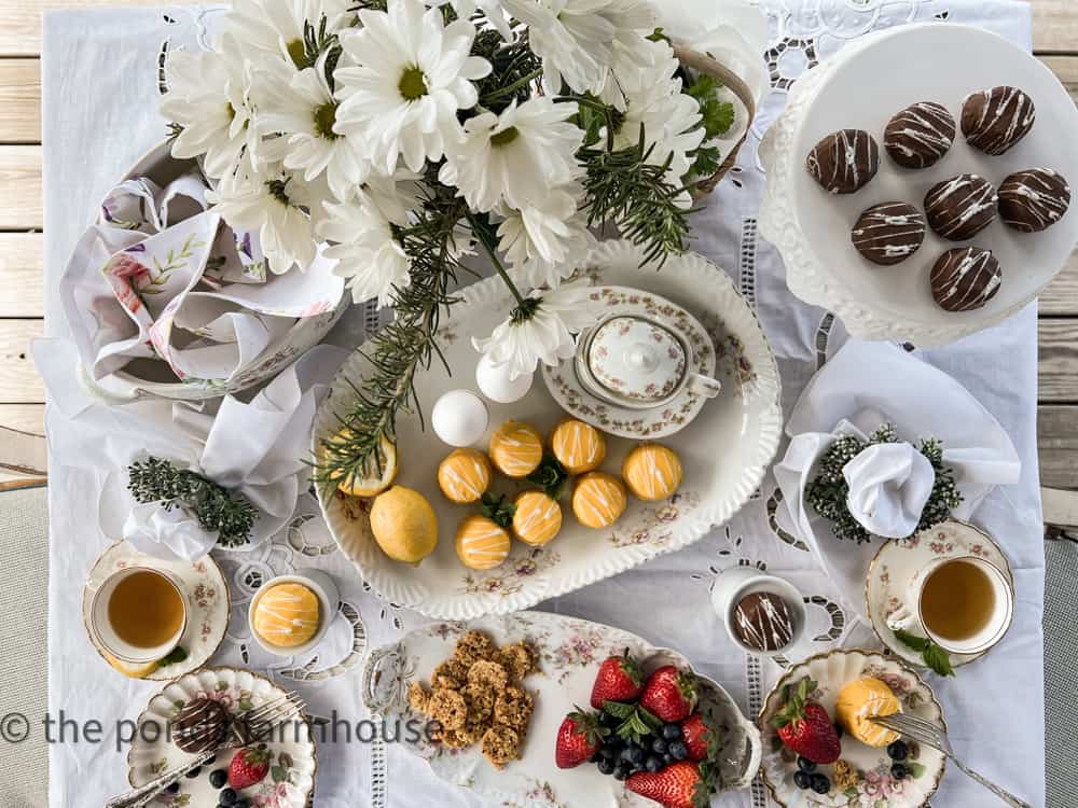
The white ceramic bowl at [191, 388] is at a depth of 879 mm.
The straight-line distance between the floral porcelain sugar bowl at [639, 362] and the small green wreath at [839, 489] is 208 mm.
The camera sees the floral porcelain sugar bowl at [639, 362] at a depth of 890 mm.
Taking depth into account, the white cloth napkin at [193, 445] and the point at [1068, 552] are 842 mm apart.
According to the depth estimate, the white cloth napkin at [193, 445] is 971 mm from the camera.
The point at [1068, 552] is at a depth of 1094 mm.
